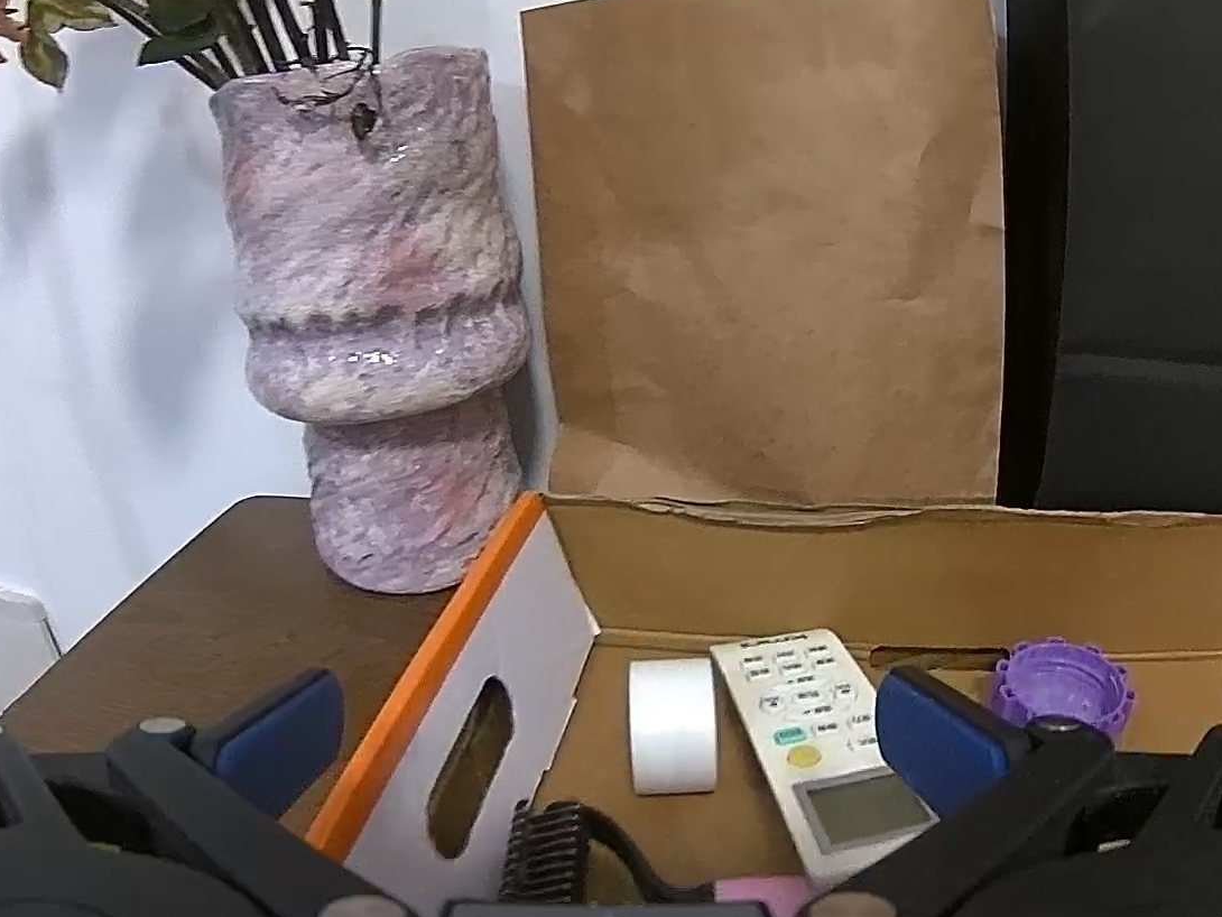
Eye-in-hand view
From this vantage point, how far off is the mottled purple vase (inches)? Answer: 12.8 inches
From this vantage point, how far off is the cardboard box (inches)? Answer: 12.0 inches
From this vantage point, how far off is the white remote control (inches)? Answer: 9.6 inches
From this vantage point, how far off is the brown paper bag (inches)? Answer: 12.9 inches
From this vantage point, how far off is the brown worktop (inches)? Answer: 15.3 inches
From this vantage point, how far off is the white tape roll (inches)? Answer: 9.7 inches
